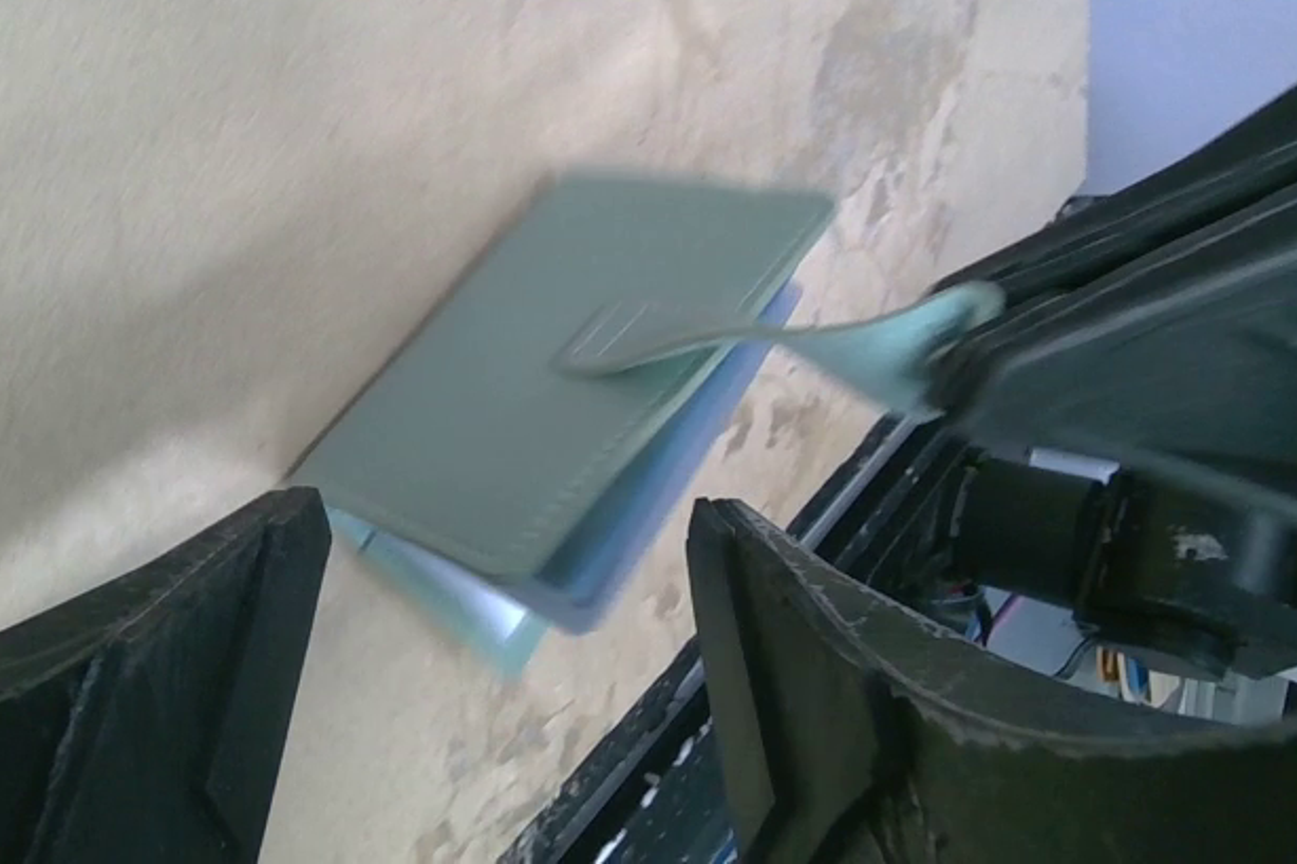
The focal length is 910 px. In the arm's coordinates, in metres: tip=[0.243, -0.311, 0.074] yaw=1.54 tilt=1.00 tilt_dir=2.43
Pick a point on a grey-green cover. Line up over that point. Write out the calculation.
Grey-green cover: at (474, 453)
Where the gripper would land: (350, 462)
Offset right in the image ≈ 0.014 m
Offset up in the image ≈ 0.004 m
Image right, in the arm's axes = (cos(yaw), sin(yaw)) = (cos(1.54), sin(1.54)) = (0.031, 1.000)
Image up, in the arm's axes = (-sin(yaw), cos(yaw)) = (-1.000, 0.031)
Move = offset right × image right + offset up × image up = 0.014 × (0.031, 1.000) + 0.004 × (-1.000, 0.031) = (-0.004, 0.014) m
Goal = tip + move = (0.243, -0.311) + (-0.004, 0.014) = (0.239, -0.297) m
Distance to move = √((-0.004)² + 0.014²) = 0.015 m
Lined up before moving (within 0.02 m)? 0.015 < 0.02, so yes
